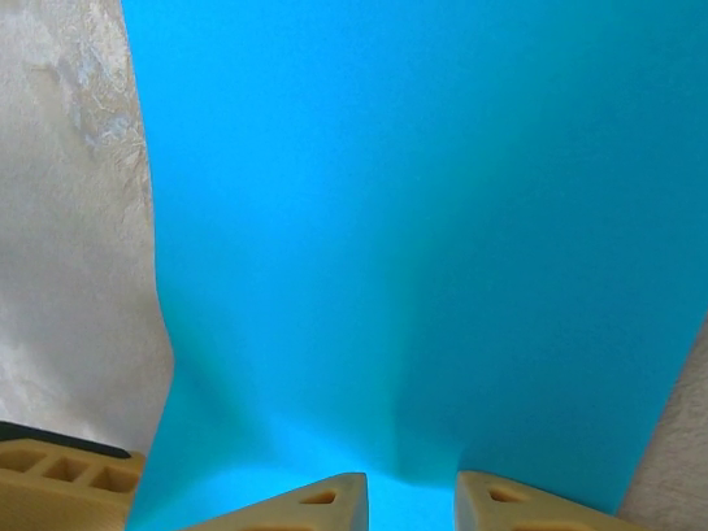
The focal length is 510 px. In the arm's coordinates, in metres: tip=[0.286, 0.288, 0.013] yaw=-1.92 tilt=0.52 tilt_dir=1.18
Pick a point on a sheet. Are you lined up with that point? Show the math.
Sheet: pixel (443, 222)
Spot straight below the gripper: (425, 481)
Offset right in the image ≈ 0.004 m
Offset up in the image ≈ 0.051 m
Image right, in the arm's axes = (cos(yaw), sin(yaw)) = (cos(-1.92), sin(-1.92)) = (-0.342, -0.940)
Image up, in the arm's axes = (-sin(yaw), cos(yaw)) = (0.940, -0.342)
Move = offset right × image right + offset up × image up = 0.004 × (-0.342, -0.940) + 0.051 × (0.940, -0.342) = (0.047, -0.021) m
Goal = tip + move = (0.286, 0.288) + (0.047, -0.021) = (0.333, 0.267) m
Distance to move = √(0.047² + (-0.021)²) = 0.051 m
Lined up (within 0.02 m)? 0.051 ≥ 0.02, so no
